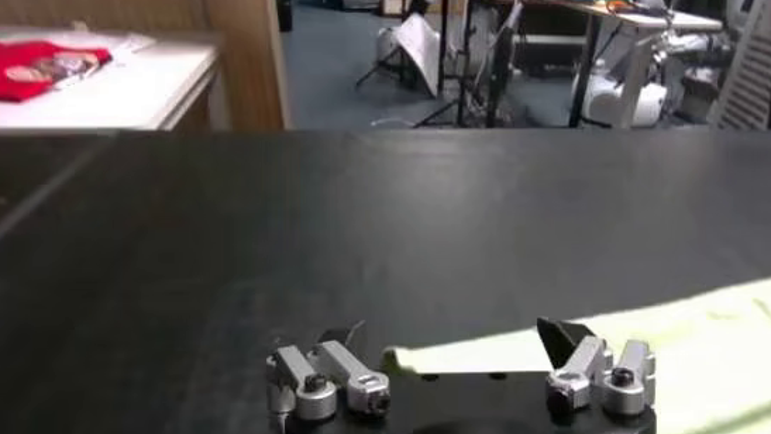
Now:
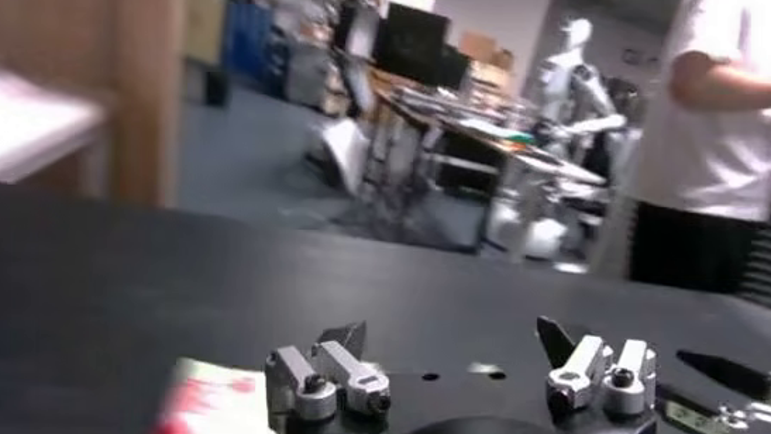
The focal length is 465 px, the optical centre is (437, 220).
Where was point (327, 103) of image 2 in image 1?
[387, 3]
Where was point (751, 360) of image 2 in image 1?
out of view
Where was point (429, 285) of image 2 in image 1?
[585, 164]
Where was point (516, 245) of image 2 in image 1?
[624, 115]
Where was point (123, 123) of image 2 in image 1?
[230, 59]
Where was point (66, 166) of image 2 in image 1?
[198, 107]
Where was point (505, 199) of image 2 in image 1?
[595, 70]
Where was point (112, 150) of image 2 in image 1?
[226, 88]
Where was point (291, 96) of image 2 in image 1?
[346, 3]
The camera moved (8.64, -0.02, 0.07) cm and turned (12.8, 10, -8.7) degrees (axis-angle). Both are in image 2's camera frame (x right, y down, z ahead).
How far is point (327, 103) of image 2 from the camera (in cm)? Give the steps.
Same point in image 1: (387, 3)
Lens distortion: small
With the camera's turn undone = (387, 3) rotated by (-12.8, -10, 8.7) degrees = (334, 104)
Shift in x = 334 - 327 = 7 px, too small to triangulate
Depth: about 587.3 cm
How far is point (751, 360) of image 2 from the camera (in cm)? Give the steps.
Same point in image 1: out of view, so can't triangulate
Depth: about 63.2 cm
